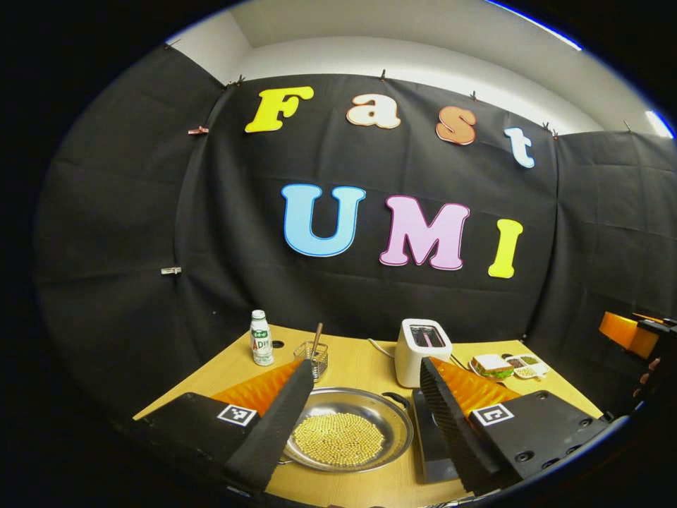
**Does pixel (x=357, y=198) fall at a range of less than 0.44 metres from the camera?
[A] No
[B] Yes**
[A] No

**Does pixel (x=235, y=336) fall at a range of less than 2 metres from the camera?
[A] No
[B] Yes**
[B] Yes

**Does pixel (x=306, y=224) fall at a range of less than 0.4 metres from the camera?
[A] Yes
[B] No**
[B] No

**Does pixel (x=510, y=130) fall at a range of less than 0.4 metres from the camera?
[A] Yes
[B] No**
[B] No

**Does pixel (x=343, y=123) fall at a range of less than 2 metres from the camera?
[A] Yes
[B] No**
[A] Yes

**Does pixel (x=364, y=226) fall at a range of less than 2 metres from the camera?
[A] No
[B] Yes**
[B] Yes

